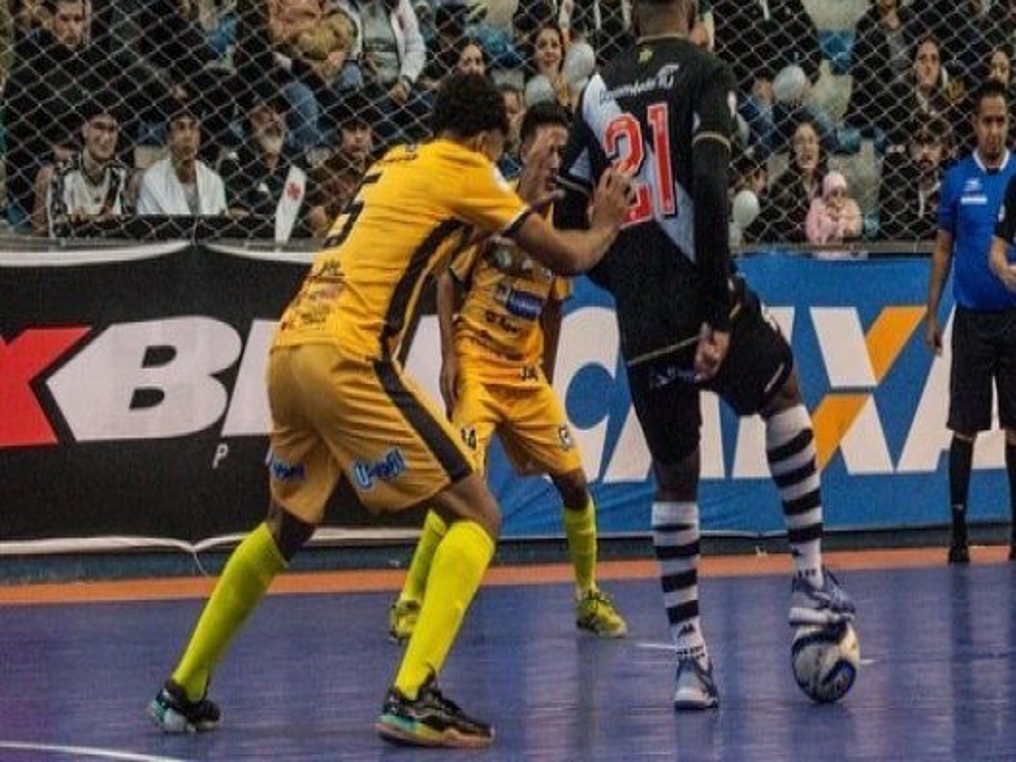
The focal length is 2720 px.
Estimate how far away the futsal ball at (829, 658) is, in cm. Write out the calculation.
Edges: (825, 625), (825, 703)
Physical size ~ 26.3 cm
Size in pixels = 703 - 625 = 78 px
Distance = focal length * physical size / size in pixels = 2720 * 26.3 / 78 = 917.1 cm
